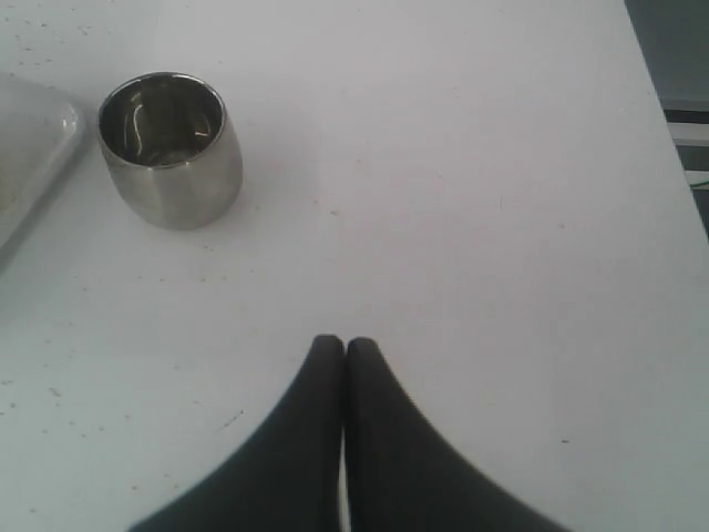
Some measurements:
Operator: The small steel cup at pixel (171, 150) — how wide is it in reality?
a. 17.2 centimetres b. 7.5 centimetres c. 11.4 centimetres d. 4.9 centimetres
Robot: b
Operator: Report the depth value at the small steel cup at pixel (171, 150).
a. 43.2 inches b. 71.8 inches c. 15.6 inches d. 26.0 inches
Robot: c
